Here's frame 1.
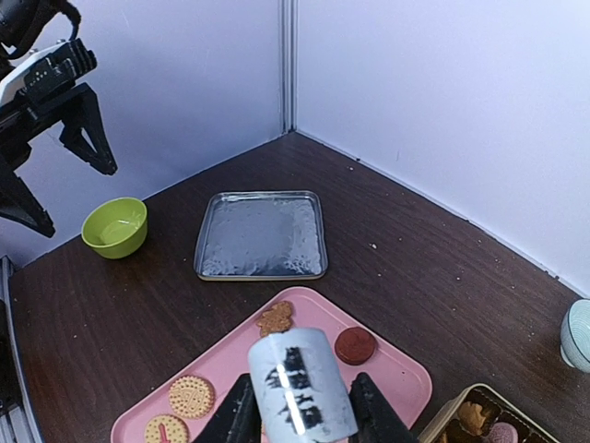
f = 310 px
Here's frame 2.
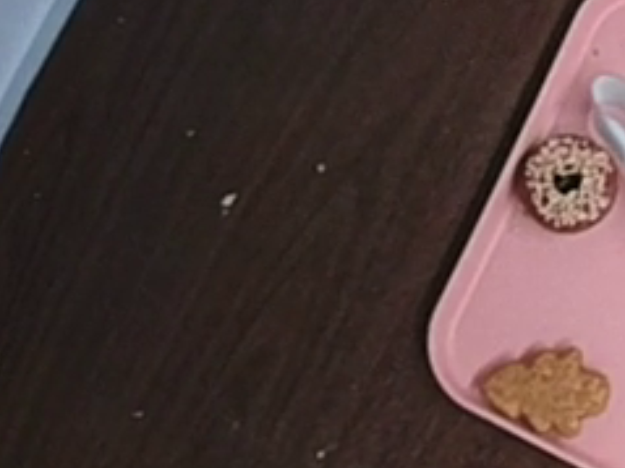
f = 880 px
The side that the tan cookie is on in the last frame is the right.
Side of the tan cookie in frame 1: left.
